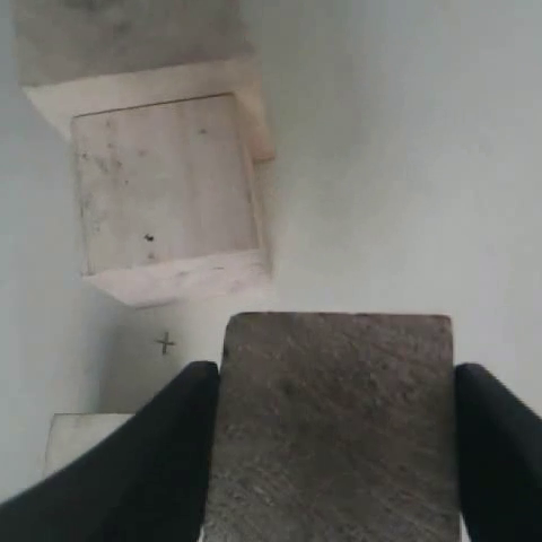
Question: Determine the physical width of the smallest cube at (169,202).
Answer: Close to 58 mm.

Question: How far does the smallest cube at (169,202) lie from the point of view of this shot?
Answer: Approximately 191 mm.

